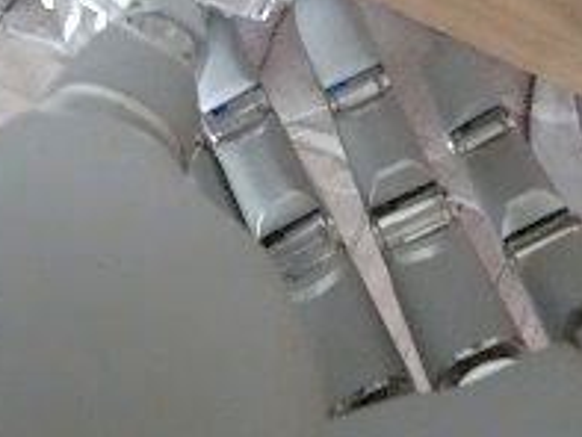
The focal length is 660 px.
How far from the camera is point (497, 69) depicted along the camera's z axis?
43.8cm

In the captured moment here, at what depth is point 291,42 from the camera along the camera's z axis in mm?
437

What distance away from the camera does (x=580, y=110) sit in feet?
1.412

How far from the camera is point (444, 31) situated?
1.439 ft

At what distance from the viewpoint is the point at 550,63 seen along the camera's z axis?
0.411 meters

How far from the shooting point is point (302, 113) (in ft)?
1.389
